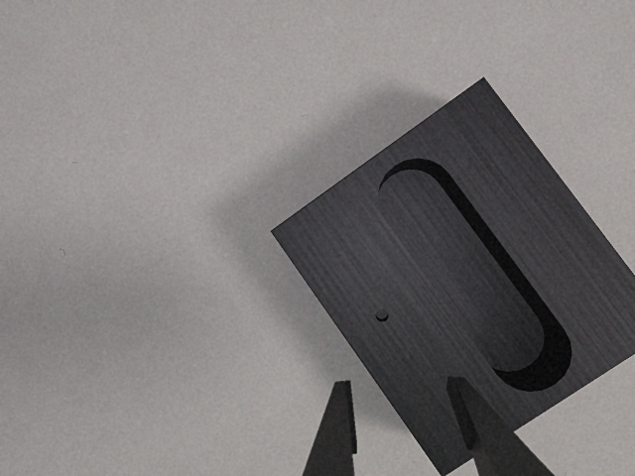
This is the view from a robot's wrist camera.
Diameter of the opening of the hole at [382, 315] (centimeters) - 0.4 centimetres
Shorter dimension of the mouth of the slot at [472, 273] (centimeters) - 2.7 centimetres
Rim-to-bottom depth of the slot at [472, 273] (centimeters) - 2.5 centimetres
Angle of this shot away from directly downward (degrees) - 6 degrees
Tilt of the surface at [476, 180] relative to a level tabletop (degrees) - 0 degrees
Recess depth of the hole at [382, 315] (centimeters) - 0.7 centimetres
